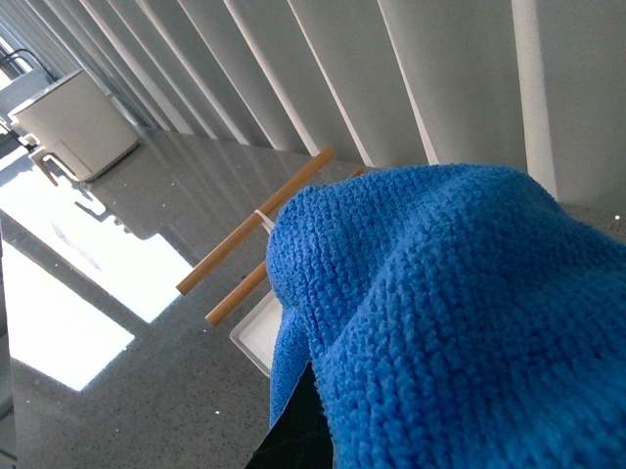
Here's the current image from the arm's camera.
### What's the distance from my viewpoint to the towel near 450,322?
5.9 cm

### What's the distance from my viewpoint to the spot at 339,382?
6.3 cm

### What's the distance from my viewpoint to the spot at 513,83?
42.0 cm

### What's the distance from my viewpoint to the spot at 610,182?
42.4 cm

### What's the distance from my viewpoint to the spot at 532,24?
32.5 cm

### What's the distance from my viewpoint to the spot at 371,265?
7.0 cm

